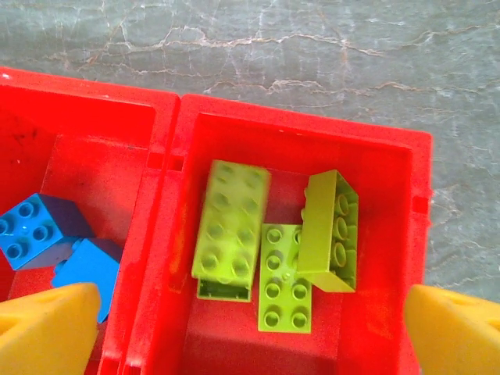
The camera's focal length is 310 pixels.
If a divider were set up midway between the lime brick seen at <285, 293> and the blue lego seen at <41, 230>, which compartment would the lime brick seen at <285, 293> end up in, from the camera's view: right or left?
right
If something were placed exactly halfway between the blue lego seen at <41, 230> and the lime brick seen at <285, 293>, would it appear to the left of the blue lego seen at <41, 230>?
no
